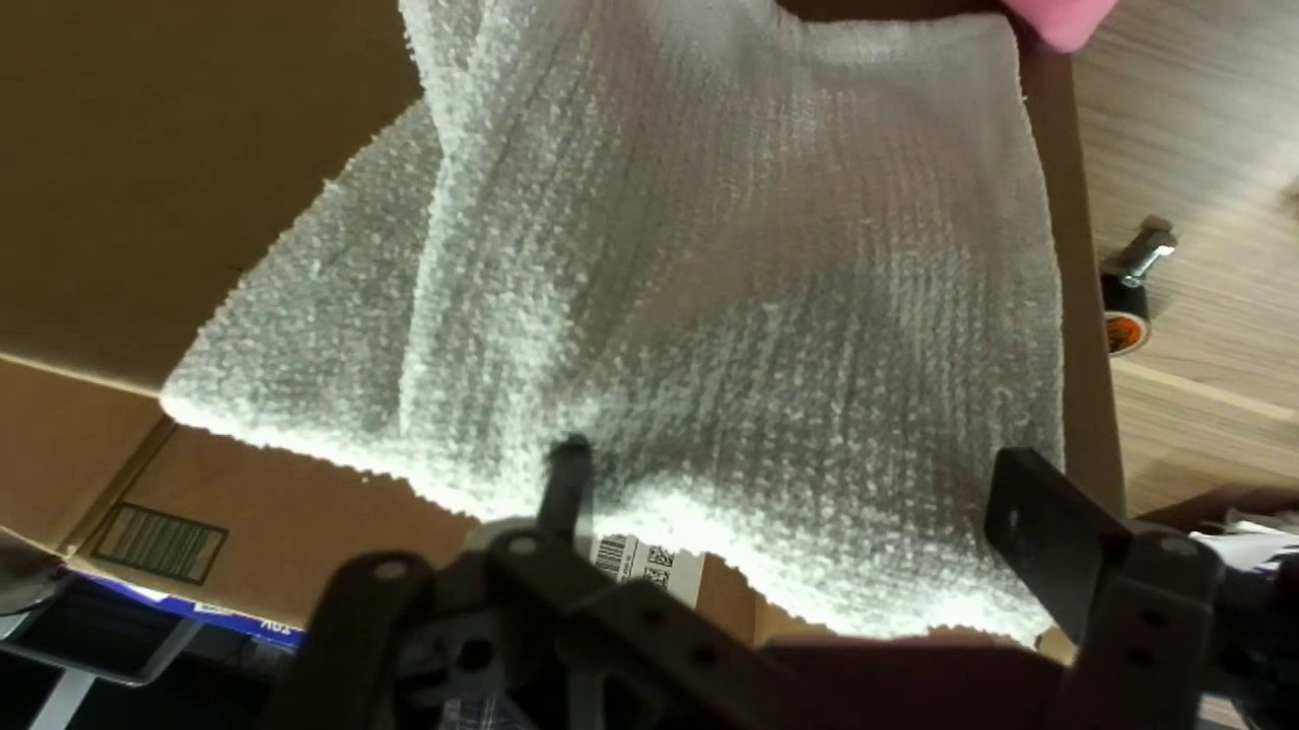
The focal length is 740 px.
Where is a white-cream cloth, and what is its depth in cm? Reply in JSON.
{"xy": [678, 246], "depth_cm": 17.4}
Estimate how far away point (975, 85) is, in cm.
21.4
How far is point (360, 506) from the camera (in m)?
0.51
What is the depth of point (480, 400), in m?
0.16
